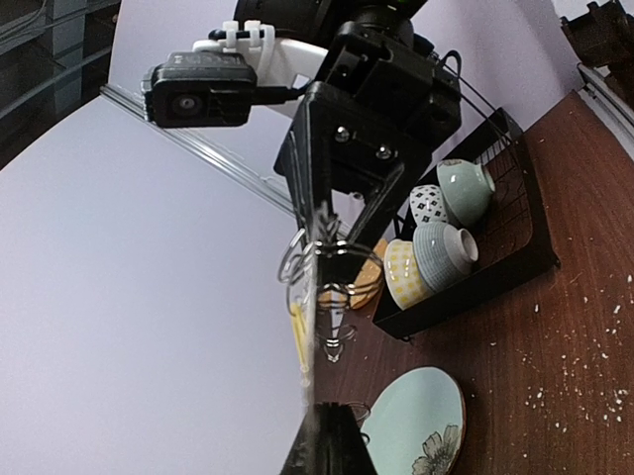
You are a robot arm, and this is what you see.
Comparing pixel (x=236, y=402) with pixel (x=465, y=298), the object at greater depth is pixel (x=236, y=402).
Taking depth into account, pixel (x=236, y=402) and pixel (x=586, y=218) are 67 centimeters apart.
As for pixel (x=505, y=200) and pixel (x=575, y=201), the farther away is pixel (x=505, y=200).
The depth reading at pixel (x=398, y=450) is 37 centimeters.
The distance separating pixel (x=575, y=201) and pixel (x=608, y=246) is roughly 10 centimeters.
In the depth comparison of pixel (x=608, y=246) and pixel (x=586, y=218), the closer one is pixel (x=608, y=246).
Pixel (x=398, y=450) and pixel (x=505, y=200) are 40 centimeters apart.
